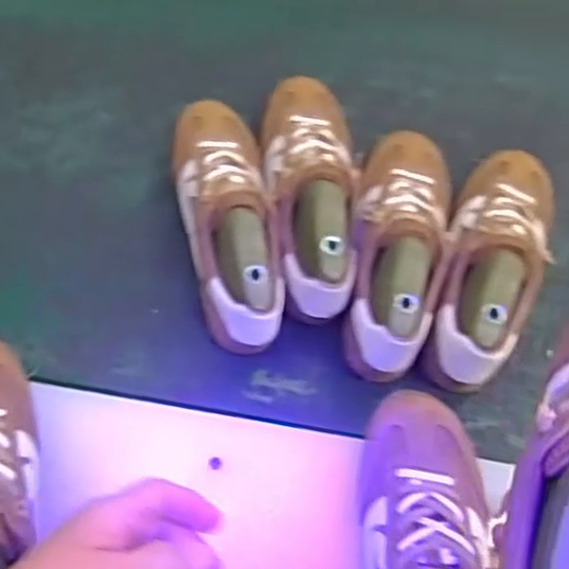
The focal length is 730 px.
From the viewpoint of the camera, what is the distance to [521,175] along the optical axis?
753 mm

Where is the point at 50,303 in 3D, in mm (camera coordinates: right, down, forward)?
(-213, 17, 635)

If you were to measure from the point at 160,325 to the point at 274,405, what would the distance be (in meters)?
0.122

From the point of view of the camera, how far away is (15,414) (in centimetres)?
50.2

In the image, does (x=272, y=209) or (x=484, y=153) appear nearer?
(x=272, y=209)

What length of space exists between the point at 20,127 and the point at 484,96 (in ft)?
1.593

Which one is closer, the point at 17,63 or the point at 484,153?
the point at 17,63

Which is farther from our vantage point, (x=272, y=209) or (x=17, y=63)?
(x=17, y=63)

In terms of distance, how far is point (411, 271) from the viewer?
2.049 ft

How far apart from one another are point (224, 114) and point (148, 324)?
0.221 m

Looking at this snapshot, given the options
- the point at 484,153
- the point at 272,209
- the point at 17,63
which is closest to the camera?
the point at 272,209

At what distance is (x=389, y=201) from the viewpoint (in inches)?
26.68

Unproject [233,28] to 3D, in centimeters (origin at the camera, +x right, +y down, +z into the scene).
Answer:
(-5.8, -27.8, 79.6)

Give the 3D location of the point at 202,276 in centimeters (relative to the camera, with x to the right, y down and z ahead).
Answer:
(-7.4, -0.7, 63.9)

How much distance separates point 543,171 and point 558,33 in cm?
16.4

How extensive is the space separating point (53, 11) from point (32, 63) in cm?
7.0

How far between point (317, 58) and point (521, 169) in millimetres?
236

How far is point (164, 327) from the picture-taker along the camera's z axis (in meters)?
0.642

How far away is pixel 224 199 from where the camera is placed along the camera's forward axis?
62.3 centimetres

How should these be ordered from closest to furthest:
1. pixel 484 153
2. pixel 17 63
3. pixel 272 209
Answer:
pixel 272 209 → pixel 17 63 → pixel 484 153

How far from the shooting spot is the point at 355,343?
64.0 cm

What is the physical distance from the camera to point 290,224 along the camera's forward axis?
2.155 ft

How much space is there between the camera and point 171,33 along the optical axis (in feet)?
2.548
